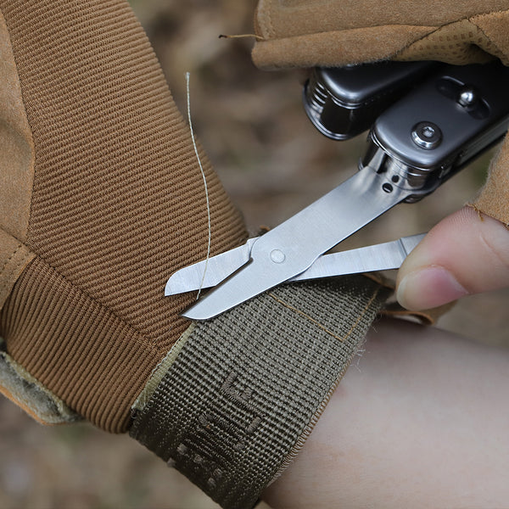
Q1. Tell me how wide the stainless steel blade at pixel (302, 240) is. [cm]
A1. 0.9

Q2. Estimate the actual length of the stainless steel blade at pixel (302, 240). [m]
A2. 0.047

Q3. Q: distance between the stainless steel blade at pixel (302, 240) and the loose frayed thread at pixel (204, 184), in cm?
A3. 2.2

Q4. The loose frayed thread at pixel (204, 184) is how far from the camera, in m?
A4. 0.186

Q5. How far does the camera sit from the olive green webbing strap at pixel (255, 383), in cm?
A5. 17.7

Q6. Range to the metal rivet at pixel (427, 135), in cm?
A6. 18.6

